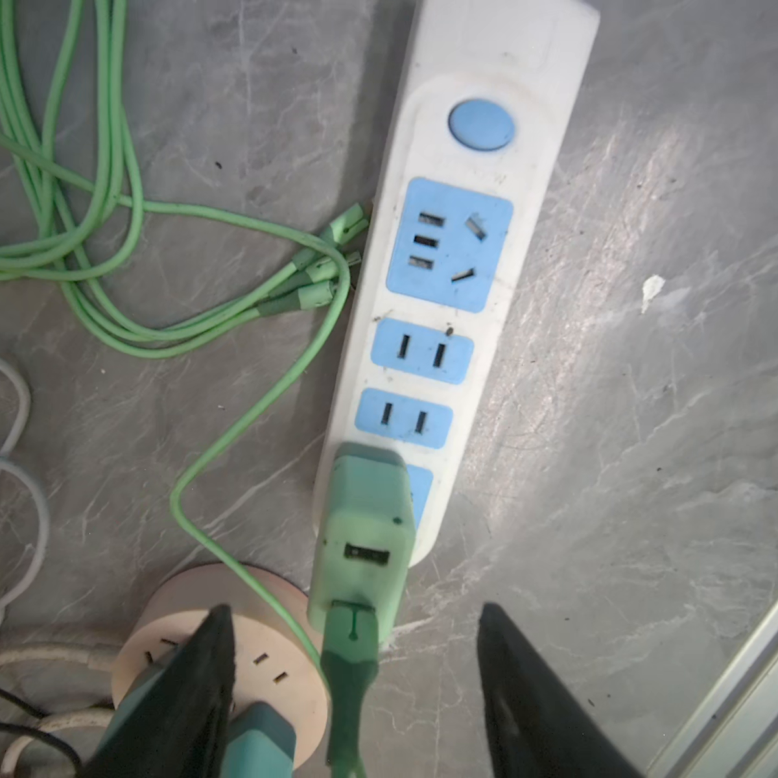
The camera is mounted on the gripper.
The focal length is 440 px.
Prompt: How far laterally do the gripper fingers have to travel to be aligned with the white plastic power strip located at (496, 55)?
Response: Right 1.7 inches

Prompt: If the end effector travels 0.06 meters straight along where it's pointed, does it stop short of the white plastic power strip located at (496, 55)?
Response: Yes

